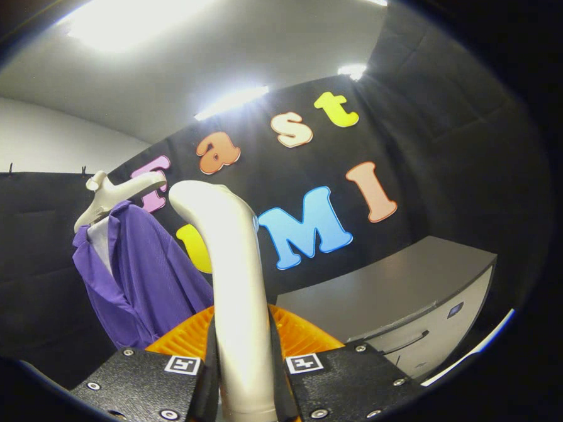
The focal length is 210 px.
**Question:** Tell me how far it is between the garment steamer at pixel 236,284 and the purple shirt at pixel 141,278. (Unit: millimetres) Answer in a sentence.
**Answer:** Between the garment steamer at pixel 236,284 and the purple shirt at pixel 141,278, the distance is 346 mm.

**Question:** How far is pixel 333,102 located from pixel 226,63? (Unit: millimetres) Answer in a sentence.
**Answer:** The real-world distance between pixel 333,102 and pixel 226,63 is approximately 1755 mm.

**Question:** please estimate depth for the garment steamer at pixel 236,284
(Unit: millimetres) Answer in a sentence.
**Answer:** From the look of it, the garment steamer at pixel 236,284 is 108 mm from the camera.

